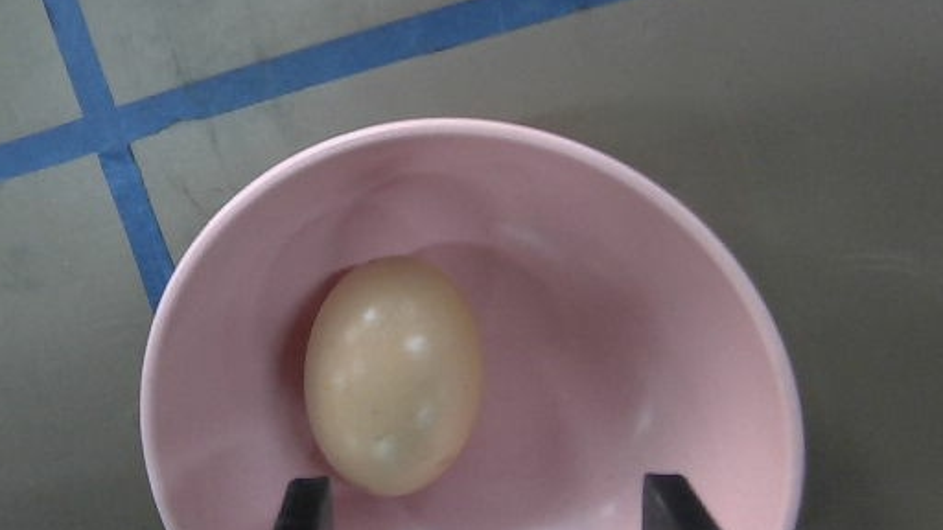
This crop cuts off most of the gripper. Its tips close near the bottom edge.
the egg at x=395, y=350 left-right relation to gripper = left
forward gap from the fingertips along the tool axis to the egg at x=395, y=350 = 3.7cm
